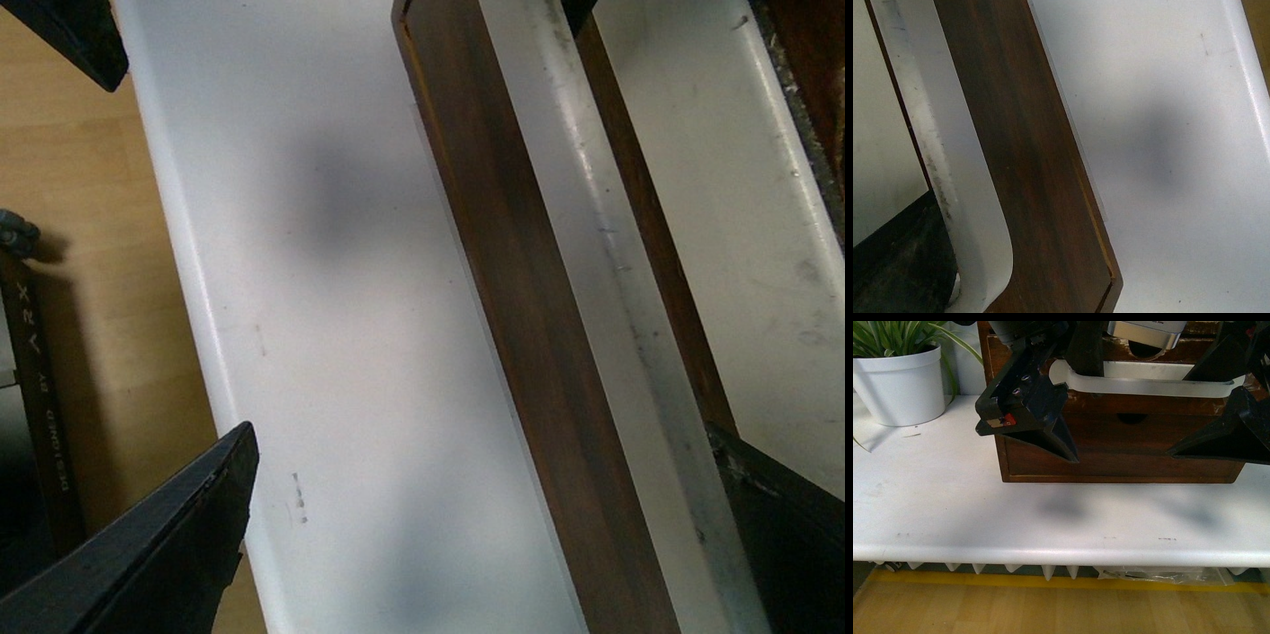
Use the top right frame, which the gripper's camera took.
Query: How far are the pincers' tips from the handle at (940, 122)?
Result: About 5cm
